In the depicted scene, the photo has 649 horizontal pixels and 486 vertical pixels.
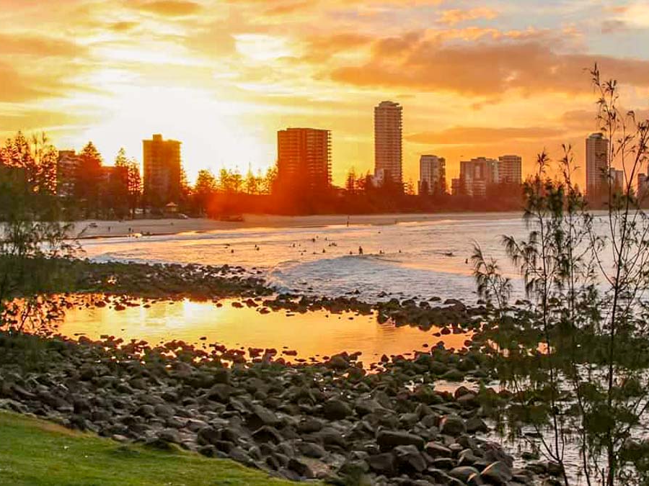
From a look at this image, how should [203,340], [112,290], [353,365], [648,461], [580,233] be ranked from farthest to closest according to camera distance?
[112,290], [203,340], [353,365], [580,233], [648,461]

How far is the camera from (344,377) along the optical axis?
59.3 feet

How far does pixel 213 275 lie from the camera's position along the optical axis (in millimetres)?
46743

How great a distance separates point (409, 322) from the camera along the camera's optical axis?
28348mm

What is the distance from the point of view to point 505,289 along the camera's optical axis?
31.3ft

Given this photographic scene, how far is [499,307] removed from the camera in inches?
377

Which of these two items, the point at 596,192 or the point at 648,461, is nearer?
the point at 648,461

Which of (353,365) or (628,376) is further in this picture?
(353,365)

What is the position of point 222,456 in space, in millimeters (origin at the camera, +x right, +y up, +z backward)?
(-1296, -2722, -10265)

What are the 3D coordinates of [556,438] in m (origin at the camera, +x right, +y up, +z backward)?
(2.47, -2.08, -8.51)

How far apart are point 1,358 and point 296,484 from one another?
6240 mm

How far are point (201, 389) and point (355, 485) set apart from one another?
6844 mm

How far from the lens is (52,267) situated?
12303mm

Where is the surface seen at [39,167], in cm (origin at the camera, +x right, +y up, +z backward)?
(-500, 133, -1424)

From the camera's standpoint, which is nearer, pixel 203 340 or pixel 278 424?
pixel 278 424

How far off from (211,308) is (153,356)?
40.7 ft

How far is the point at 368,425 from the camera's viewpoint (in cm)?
1331

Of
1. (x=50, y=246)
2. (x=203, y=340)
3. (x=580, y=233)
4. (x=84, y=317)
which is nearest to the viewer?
(x=580, y=233)

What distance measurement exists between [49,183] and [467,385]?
31.5 ft

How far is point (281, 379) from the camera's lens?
57.6 ft

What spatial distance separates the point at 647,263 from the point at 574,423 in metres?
1.88

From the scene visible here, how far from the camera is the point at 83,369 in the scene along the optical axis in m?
17.3

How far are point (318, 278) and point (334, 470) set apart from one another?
34.3 meters
